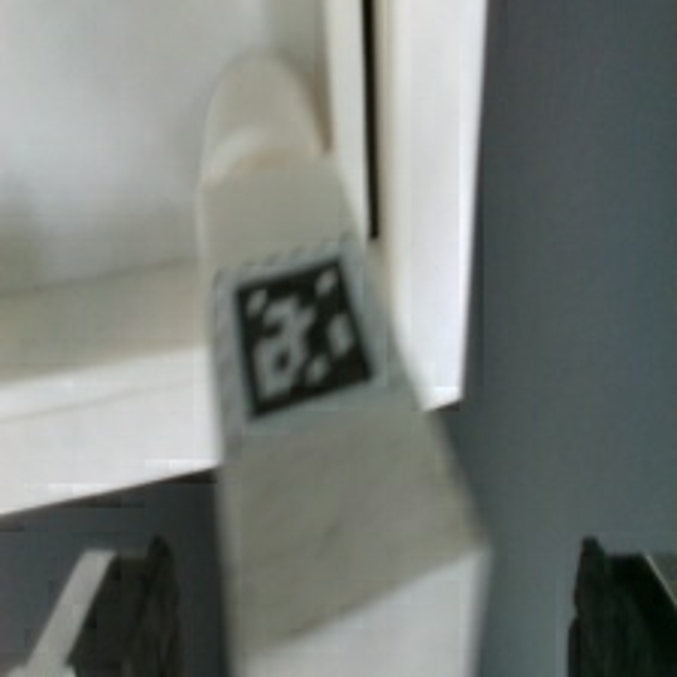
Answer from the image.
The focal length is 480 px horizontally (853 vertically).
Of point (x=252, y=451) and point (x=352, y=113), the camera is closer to point (x=252, y=451).
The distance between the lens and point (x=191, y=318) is 0.135 meters.
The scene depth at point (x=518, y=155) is 0.152 meters.
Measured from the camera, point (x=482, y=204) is 0.155 meters away.
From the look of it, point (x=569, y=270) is 0.171 meters from the camera.
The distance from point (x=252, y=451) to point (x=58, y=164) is 0.100 meters.
